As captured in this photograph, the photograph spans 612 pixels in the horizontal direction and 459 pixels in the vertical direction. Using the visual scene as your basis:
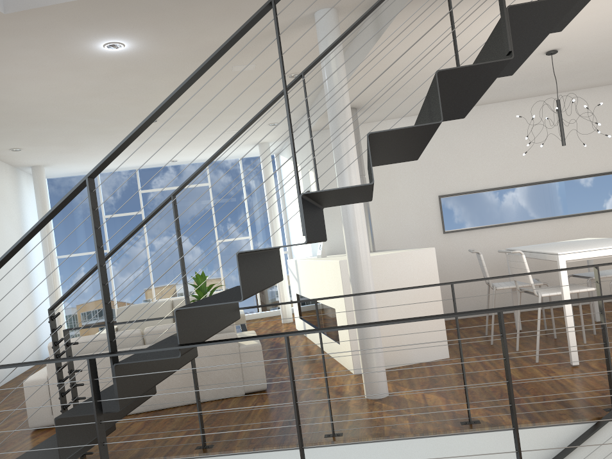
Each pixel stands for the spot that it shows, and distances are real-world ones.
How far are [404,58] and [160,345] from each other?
2743 millimetres

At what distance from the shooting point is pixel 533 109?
596 centimetres

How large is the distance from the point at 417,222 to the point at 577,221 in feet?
5.31

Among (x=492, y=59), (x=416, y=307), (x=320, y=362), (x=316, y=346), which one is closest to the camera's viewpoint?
(x=492, y=59)

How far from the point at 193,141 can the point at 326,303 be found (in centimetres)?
309

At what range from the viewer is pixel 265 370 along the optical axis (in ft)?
15.3

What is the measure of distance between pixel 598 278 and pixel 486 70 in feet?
4.50

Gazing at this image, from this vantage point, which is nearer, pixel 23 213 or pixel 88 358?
pixel 88 358

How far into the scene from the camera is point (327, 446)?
9.22 feet

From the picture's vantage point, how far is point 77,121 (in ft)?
17.3

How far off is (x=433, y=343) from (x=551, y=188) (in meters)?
2.71

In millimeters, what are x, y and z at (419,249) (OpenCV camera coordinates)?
(873, 152, 4391)

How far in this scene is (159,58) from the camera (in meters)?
3.97

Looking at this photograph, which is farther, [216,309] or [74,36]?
[74,36]

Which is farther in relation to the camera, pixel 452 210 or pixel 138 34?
pixel 452 210

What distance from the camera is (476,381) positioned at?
3551 millimetres

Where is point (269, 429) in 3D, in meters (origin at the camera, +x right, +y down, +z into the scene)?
(-0.20, 1.11, 3.12)

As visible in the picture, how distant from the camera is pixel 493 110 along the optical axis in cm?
600

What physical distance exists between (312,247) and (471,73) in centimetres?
494

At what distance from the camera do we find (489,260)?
19.6ft

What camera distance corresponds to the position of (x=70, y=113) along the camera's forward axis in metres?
5.00

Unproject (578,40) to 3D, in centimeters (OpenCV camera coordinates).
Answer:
(197, -137, 418)

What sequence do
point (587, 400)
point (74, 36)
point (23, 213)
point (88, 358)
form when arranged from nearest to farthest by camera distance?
point (88, 358)
point (587, 400)
point (74, 36)
point (23, 213)
